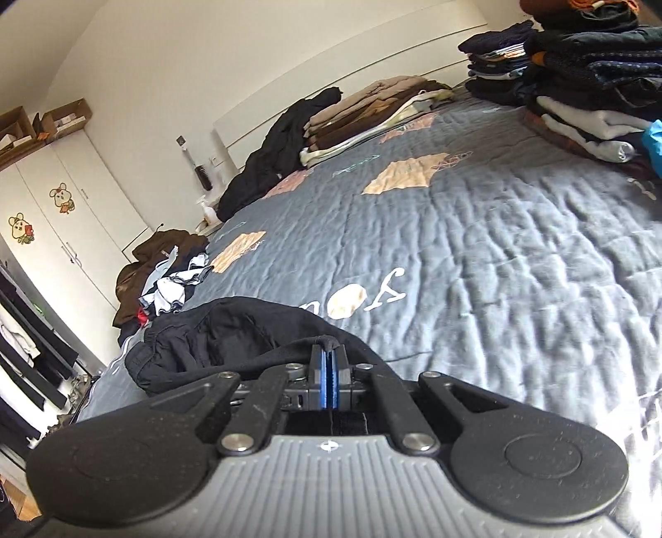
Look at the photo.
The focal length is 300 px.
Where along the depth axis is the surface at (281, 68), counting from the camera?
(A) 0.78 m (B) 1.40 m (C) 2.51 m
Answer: B
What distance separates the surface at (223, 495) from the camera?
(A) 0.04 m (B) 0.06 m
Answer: A
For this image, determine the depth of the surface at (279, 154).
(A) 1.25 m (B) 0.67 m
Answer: A
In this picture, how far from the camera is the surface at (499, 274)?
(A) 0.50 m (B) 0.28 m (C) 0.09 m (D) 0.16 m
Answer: B
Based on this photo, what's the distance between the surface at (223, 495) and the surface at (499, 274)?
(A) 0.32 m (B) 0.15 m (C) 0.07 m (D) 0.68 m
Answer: A
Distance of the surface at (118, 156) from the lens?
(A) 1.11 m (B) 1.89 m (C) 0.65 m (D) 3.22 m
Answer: B
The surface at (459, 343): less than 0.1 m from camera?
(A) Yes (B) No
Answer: B
